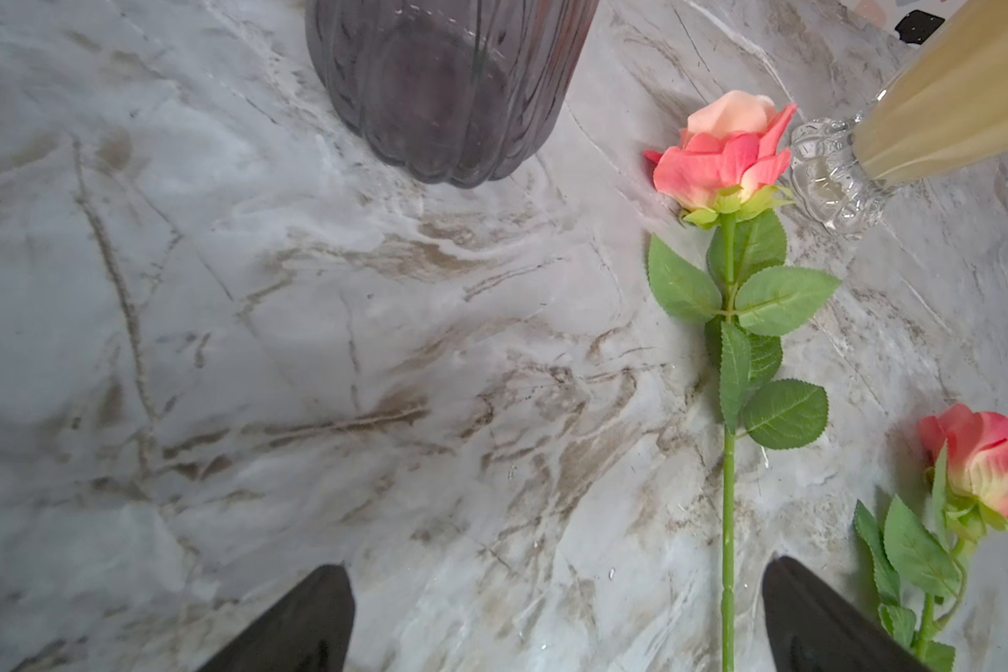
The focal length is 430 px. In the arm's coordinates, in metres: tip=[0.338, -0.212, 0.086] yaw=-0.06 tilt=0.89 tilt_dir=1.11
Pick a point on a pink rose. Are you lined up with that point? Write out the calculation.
Pink rose: pixel (1003, 471)
Where the gripper would land, going straight down: (468, 548)
Error right in the picture ≈ 0.312 m
Error up in the picture ≈ 0.030 m
Picture right, in the arm's axes = (cos(yaw), sin(yaw)) = (cos(-0.06), sin(-0.06)) = (0.998, -0.060)
Picture up, in the arm's axes = (-sin(yaw), cos(yaw)) = (0.060, 0.998)
Move = error right * picture right + error up * picture up = 0.312 * (0.998, -0.060) + 0.030 * (0.060, 0.998) = (0.313, 0.011) m
New position = tip + move = (0.338, -0.212) + (0.313, 0.011) = (0.651, -0.201) m
Distance to move = sqrt(0.313^2 + 0.011^2) = 0.313 m
Lined up (within 0.02 m)? 0.313 >= 0.02, so no
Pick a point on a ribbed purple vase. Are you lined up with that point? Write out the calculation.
Ribbed purple vase: pixel (446, 27)
Where the gripper would land, going straight down: (468, 548)
Error right in the picture ≈ -0.035 m
Error up in the picture ≈ 0.142 m
Picture right, in the arm's axes = (cos(yaw), sin(yaw)) = (cos(-0.06), sin(-0.06)) = (0.998, -0.060)
Picture up, in the arm's axes = (-sin(yaw), cos(yaw)) = (0.060, 0.998)
Move = error right * picture right + error up * picture up = -0.035 * (0.998, -0.060) + 0.142 * (0.060, 0.998) = (-0.026, 0.144) m
New position = tip + move = (0.338, -0.212) + (-0.026, 0.144) = (0.312, -0.068) m
Distance to move = sqrt((-0.026)^2 + 0.144^2) = 0.146 m
Lined up (within 0.02 m)? 0.146 >= 0.02, so no
